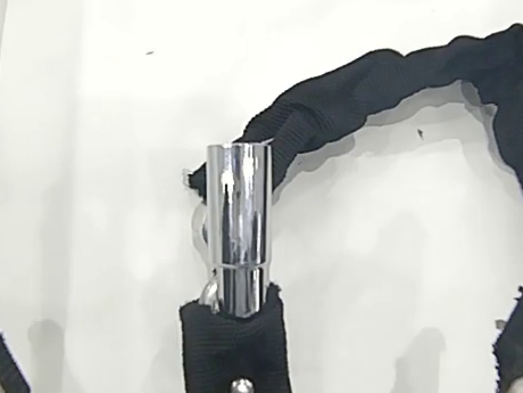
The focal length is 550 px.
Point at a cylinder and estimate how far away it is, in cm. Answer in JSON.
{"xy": [241, 172], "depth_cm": 15.0}
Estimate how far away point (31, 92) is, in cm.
21.2
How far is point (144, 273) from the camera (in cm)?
18.2
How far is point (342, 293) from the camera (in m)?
0.18
